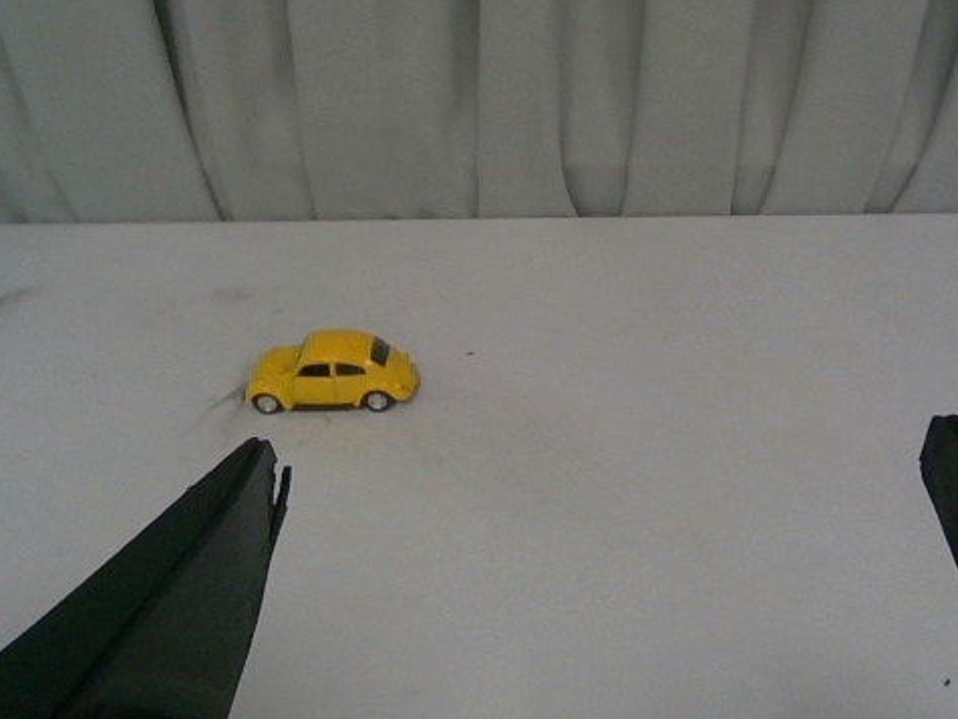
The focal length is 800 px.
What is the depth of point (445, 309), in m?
0.59
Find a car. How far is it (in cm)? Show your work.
Pixel: (337, 369)
Endpoints: (251, 374), (414, 368)
Apparent span = √((414 − 251)² + (374 − 368)²) = 163 px
Real span ≈ 10.0 cm
Depth = focal length × real span / apparent span = 800 × 10.0 / 163 = 49.1 cm
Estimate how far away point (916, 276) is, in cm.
62.6
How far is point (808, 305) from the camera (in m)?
0.60
